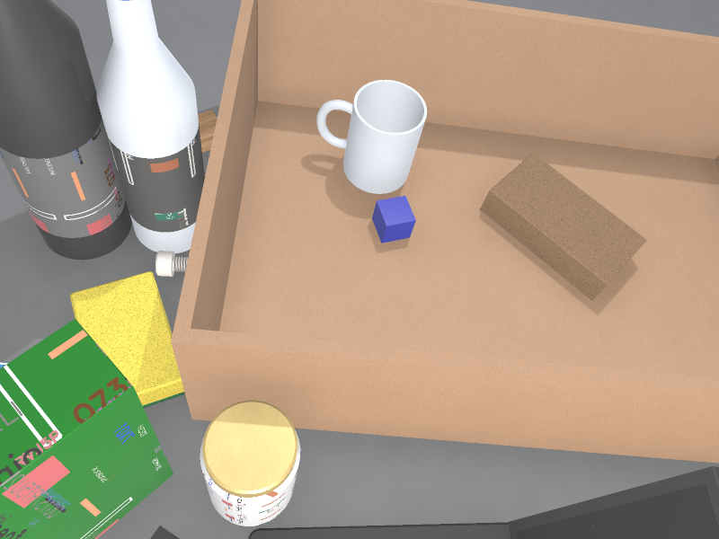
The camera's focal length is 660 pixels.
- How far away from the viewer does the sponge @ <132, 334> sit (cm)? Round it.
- around 58cm
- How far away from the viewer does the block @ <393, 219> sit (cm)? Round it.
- around 68cm
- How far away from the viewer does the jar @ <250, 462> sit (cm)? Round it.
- around 46cm
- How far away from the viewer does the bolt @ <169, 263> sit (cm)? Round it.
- around 64cm
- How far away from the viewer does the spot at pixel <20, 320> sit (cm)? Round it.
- around 61cm
